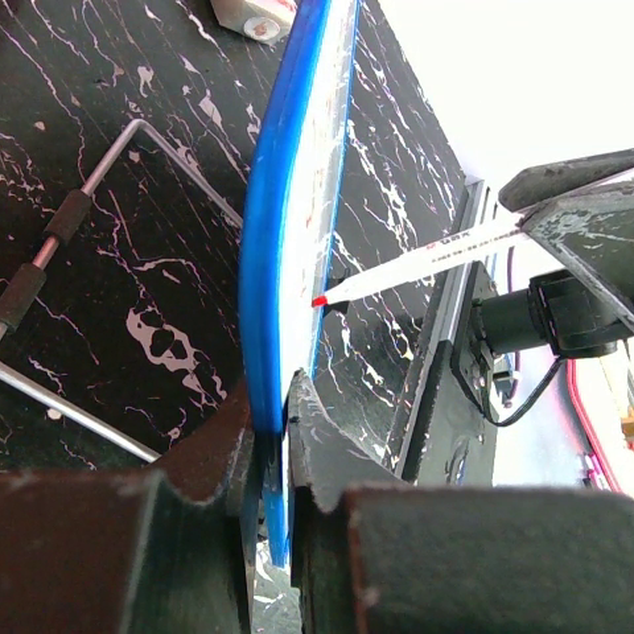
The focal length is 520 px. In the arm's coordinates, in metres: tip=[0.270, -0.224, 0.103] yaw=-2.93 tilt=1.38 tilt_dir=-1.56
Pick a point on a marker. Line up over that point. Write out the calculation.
Marker: at (481, 241)
Going straight down, the gripper lands at: (98, 434)
Gap right in the picture ≈ 0.048 m
Gap up in the picture ≈ 0.051 m
Picture right, in the arm's axes = (cos(yaw), sin(yaw)) = (cos(-2.93), sin(-2.93)) = (-0.978, -0.210)
Picture up, in the arm's axes = (-sin(yaw), cos(yaw)) = (0.210, -0.978)
Move = gap right × picture right + gap up × picture up = 0.048 × (-0.978, -0.210) + 0.051 × (0.210, -0.978) = (-0.036, -0.060) m
New position = tip + move = (0.270, -0.224) + (-0.036, -0.060) = (0.234, -0.284) m
Length of the move = √((-0.036)² + (-0.060)²) = 0.070 m
Lined up already (within 0.02 m)? 0.070 ≥ 0.02, so no
